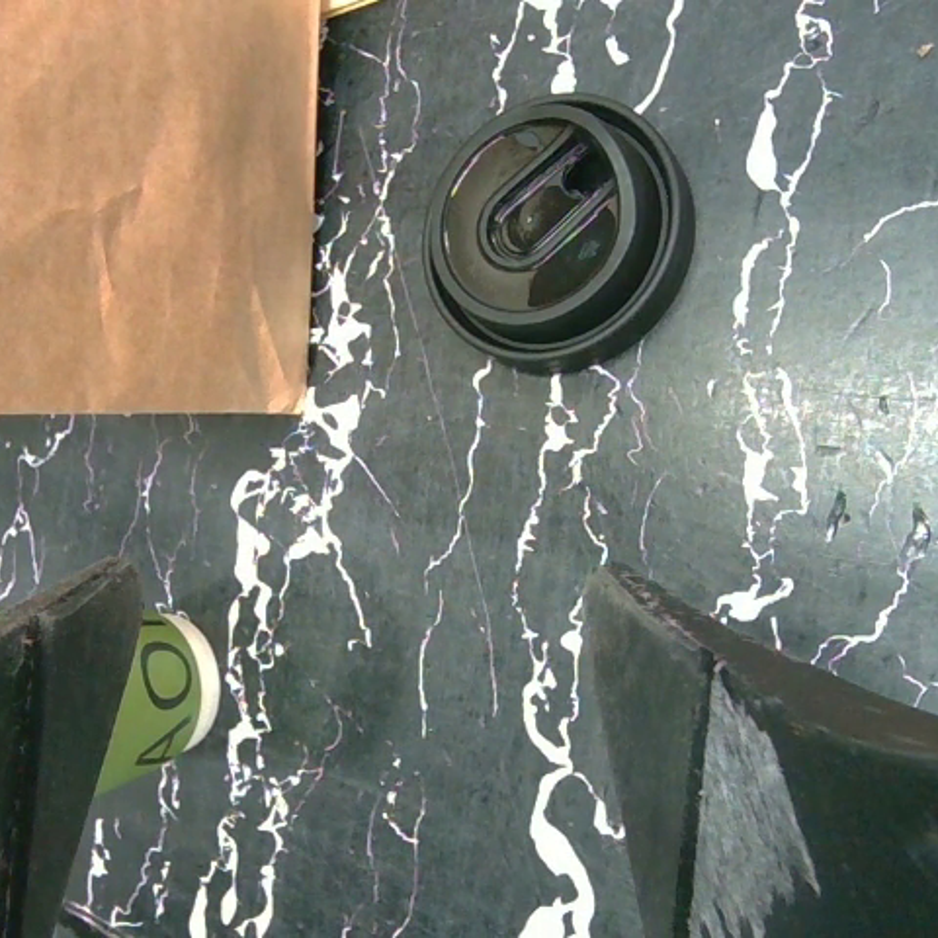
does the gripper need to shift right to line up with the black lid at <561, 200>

Yes.

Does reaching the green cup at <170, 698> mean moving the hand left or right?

Left.

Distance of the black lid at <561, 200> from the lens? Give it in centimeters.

26.5 cm.

